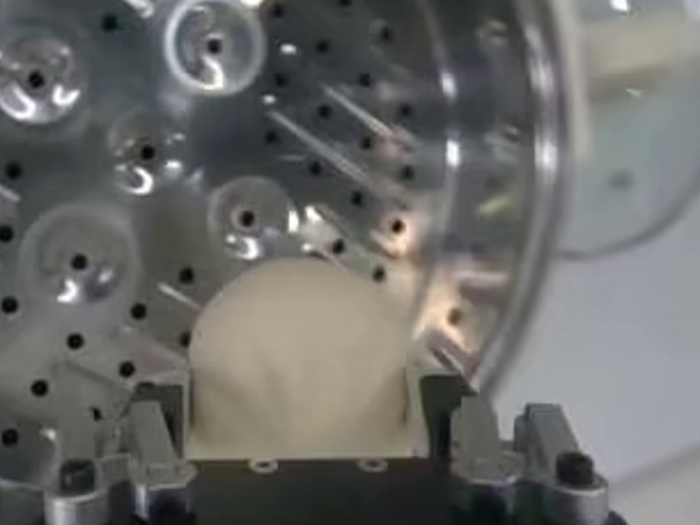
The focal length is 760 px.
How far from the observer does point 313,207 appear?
0.33 m

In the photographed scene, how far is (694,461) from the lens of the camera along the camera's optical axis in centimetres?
65.2

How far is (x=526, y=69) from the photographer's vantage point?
295 millimetres

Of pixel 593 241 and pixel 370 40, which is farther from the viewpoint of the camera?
pixel 593 241

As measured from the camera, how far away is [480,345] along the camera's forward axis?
1.013 ft

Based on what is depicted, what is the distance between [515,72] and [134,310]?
0.18 metres

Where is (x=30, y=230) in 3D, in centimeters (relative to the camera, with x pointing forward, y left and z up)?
(28.5, 12.6, 1.2)

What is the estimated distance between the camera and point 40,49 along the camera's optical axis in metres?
0.28

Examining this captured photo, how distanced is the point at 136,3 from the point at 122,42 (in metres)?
0.02

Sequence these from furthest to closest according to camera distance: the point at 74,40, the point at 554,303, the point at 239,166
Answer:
the point at 554,303
the point at 239,166
the point at 74,40

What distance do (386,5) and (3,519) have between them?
259 millimetres

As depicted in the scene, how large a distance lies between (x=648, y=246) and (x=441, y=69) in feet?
1.13

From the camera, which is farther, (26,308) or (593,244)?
(593,244)

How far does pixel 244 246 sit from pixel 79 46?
0.11 metres

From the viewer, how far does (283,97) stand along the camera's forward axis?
1.053 feet

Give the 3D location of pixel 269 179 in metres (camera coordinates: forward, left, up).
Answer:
(0.322, 0.035, 0.036)

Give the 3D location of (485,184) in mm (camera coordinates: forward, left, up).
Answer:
(333, -57, 34)

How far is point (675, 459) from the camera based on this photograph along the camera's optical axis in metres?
0.66

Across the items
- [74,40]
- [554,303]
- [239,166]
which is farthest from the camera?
[554,303]

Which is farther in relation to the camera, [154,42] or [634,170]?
[634,170]

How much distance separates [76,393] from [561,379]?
404 millimetres

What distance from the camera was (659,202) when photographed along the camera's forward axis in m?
0.61

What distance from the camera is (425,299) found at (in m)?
0.35
